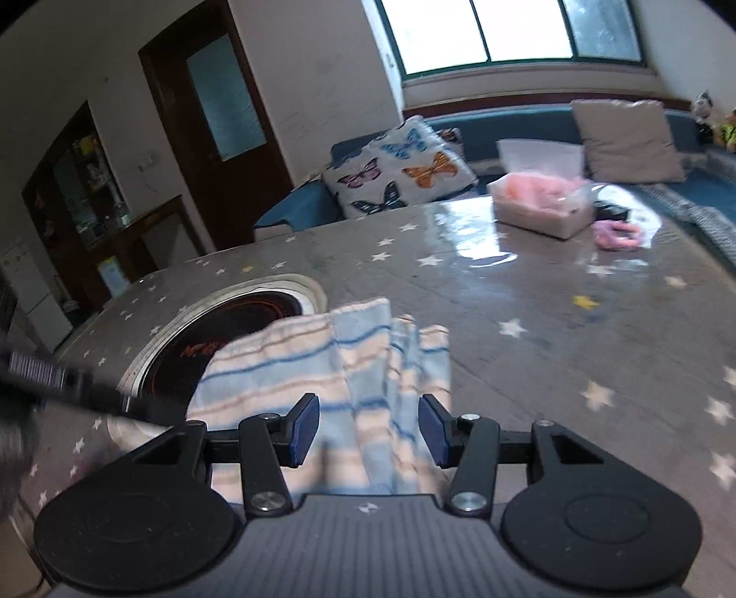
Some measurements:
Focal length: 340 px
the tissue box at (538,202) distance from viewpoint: 0.36 m.
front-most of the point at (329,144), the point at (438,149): The point at (438,149).
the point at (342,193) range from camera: 1.55 m.
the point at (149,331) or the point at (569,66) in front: The point at (149,331).
